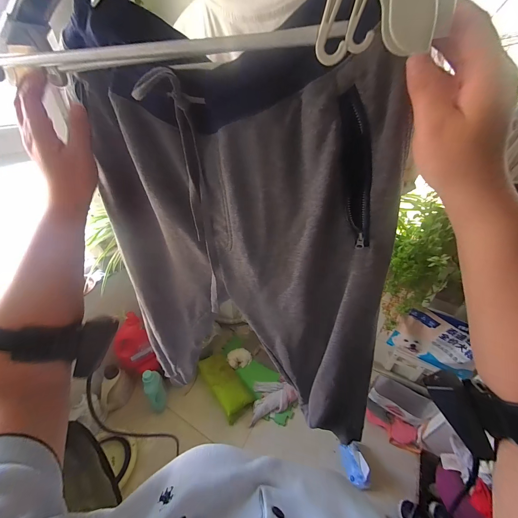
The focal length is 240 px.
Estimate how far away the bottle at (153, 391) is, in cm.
134.3
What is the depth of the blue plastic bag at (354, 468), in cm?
119.4
